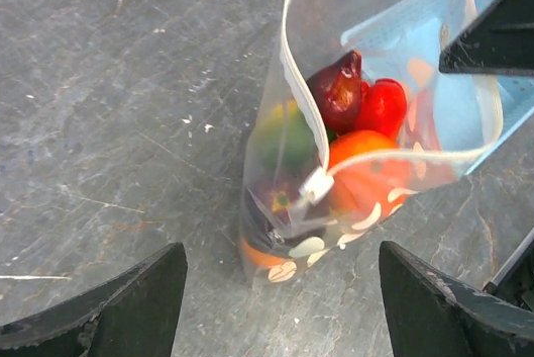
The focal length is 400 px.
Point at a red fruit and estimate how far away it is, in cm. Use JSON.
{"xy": [385, 106], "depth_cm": 31.2}
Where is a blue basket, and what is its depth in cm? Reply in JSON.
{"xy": [524, 94], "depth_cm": 59.0}
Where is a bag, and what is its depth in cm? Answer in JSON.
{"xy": [385, 13], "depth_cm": 27.3}
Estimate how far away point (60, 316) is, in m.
0.08
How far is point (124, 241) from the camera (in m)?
0.38
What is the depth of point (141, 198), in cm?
39.8
